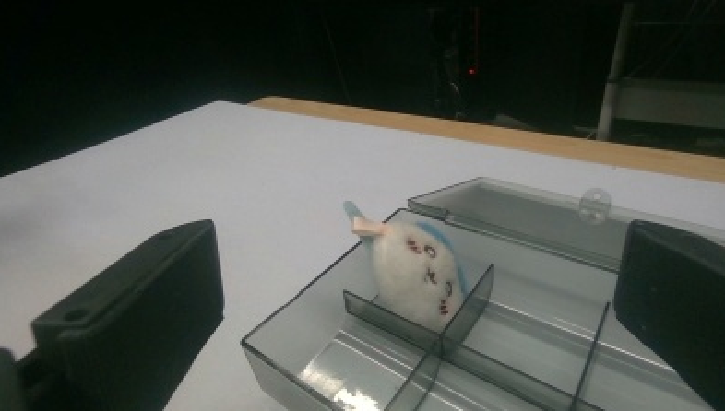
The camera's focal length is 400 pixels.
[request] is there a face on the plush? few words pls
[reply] Yes, it has one.
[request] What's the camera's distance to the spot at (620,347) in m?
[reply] 0.190
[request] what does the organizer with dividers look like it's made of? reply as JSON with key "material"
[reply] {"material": "transparent plastic"}
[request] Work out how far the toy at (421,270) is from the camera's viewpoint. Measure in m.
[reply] 0.194
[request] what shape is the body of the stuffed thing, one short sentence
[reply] Its body is a rounded oval.
